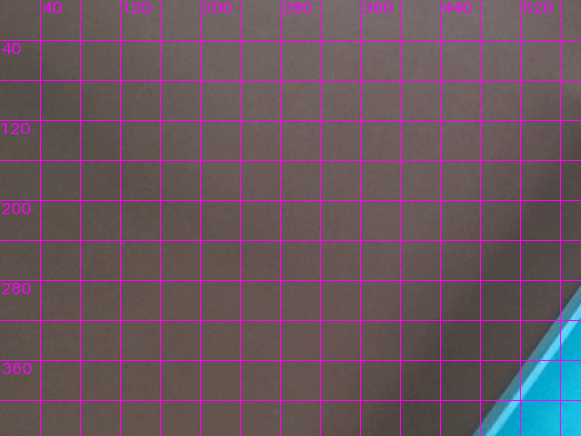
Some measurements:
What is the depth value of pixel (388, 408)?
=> 0.480 metres
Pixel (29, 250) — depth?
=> 0.557 metres
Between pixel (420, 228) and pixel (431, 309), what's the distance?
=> 0.054 metres
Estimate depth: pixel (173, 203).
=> 0.520 metres
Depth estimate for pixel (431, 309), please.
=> 0.467 metres
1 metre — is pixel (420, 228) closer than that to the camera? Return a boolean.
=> true
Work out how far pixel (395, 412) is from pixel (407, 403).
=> 0.010 metres
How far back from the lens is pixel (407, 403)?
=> 0.476 metres
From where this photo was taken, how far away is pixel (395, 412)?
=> 0.479 metres
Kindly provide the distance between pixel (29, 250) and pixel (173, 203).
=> 0.117 metres
